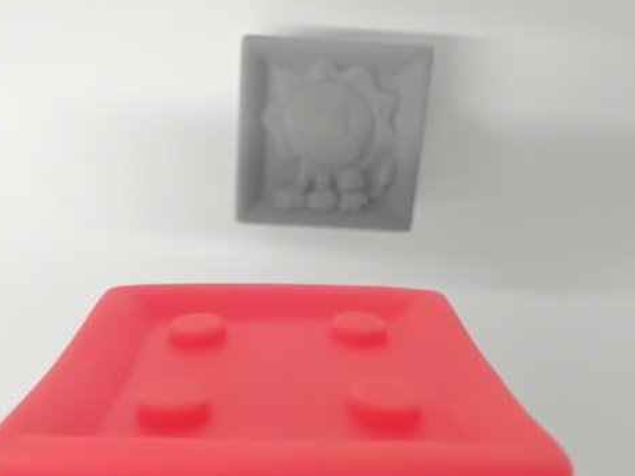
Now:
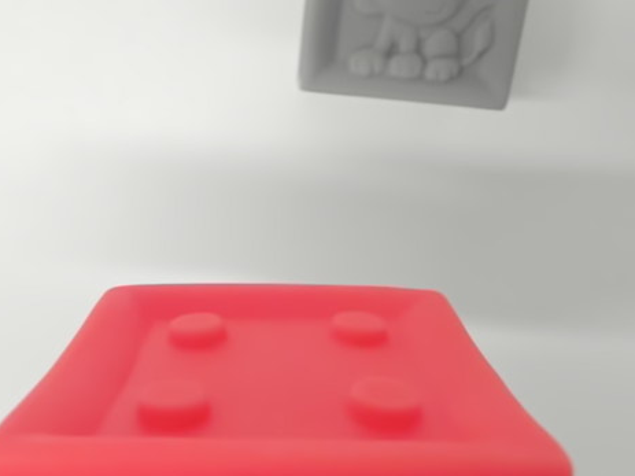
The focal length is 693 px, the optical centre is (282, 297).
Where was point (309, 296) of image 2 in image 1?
moved
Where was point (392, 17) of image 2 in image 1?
[308, 160]
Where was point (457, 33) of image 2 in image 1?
[364, 171]
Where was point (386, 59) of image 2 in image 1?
[305, 194]
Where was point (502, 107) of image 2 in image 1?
[409, 228]
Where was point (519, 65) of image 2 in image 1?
[438, 168]
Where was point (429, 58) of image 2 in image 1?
[343, 192]
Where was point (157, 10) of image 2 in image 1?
[116, 138]
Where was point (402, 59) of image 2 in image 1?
[319, 194]
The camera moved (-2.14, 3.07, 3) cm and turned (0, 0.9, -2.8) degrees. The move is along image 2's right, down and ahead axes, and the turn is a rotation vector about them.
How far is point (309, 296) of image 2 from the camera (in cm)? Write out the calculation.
In image 1: it moved, so can't triangulate
Depth by eye ≈ 10.1 cm
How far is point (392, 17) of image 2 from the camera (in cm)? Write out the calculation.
In image 1: (308, 160)
Lens distortion: small
With the camera's turn undone = (308, 160) rotated by (0, -0.9, 2.8) degrees = (304, 161)
Shift in y = 161 − 17 = 144 px
Pixels from centre = 161 − 297 = -136 px
Depth = (focal length × move down − pixels from centre × move ahead) / shift = (693 × 3.07 − (-136) × 3) / 144 = (2127.51 − (-408)) / 144 = 2535.51 / 144 = 17.6 cm
